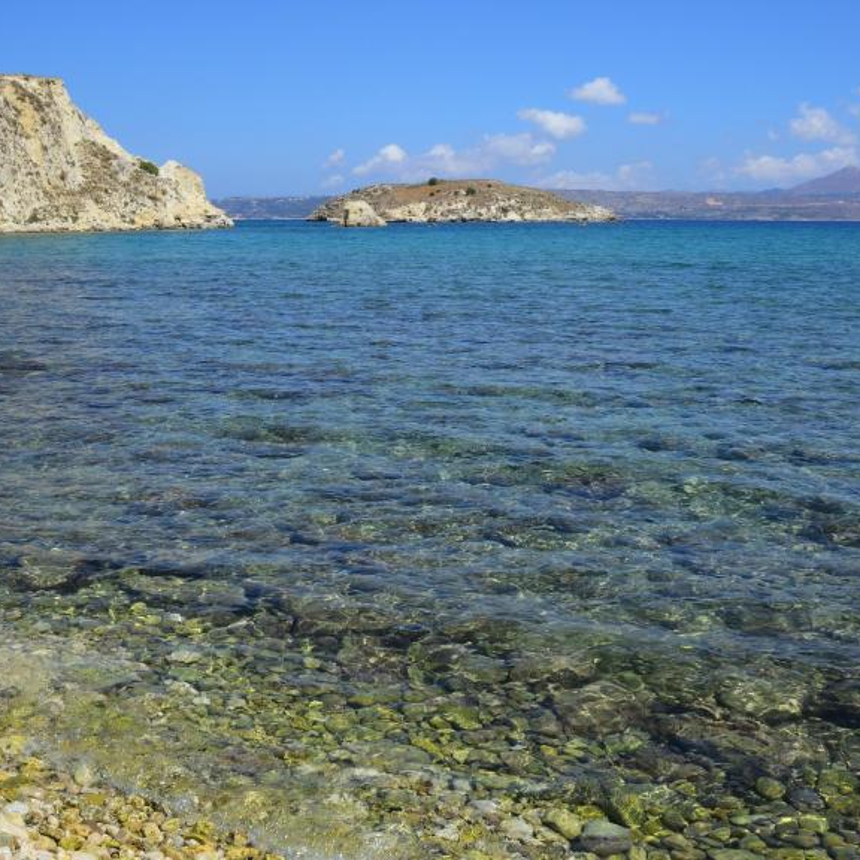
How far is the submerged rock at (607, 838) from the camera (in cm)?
571.5
